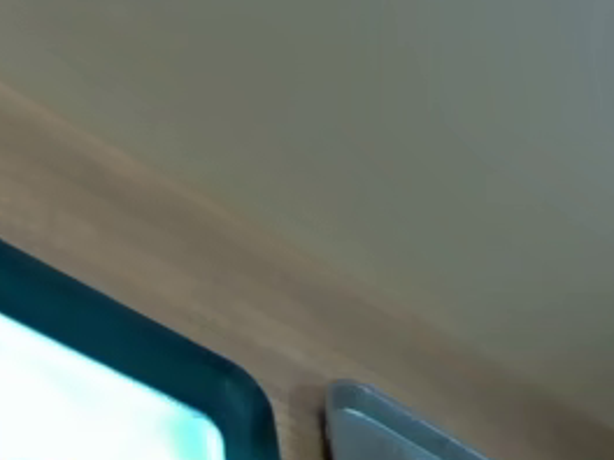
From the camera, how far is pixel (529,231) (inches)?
28.8 inches
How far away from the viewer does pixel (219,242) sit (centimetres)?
59.8 centimetres
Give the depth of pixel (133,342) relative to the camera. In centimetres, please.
37.1 centimetres
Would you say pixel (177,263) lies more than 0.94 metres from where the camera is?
No
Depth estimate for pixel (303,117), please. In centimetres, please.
63.3 centimetres
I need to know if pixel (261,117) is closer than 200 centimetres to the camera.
Yes
